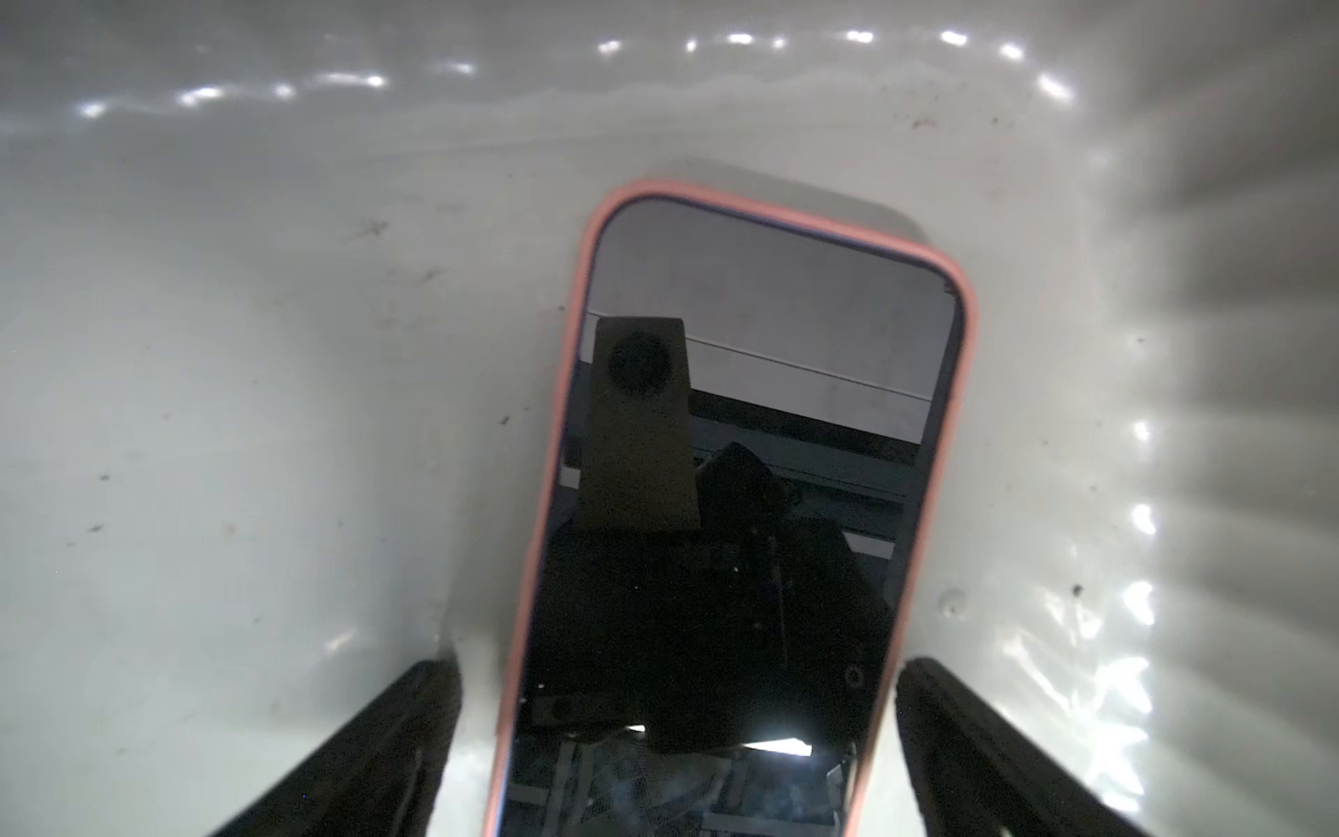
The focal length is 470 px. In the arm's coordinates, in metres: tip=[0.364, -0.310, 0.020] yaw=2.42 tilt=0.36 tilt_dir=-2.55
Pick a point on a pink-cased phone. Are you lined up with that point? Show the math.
Pink-cased phone: pixel (769, 213)
Going straight down, the gripper lands at: (668, 683)
Error right in the picture ≈ 0.018 m
Error up in the picture ≈ 0.085 m
Picture right, in the arm's axes = (cos(yaw), sin(yaw)) = (cos(2.42), sin(2.42)) = (-0.751, 0.661)
Picture up, in the arm's axes = (-sin(yaw), cos(yaw)) = (-0.661, -0.751)
Move = error right · picture right + error up · picture up = 0.018 · (-0.751, 0.661) + 0.085 · (-0.661, -0.751) = (-0.070, -0.052) m
Target = tip + move = (0.364, -0.310) + (-0.070, -0.052) = (0.294, -0.362) m
Length of the move = √((-0.070)² + (-0.052)²) = 0.087 m
Lined up (within 0.02 m)? 0.087 ≥ 0.02, so no
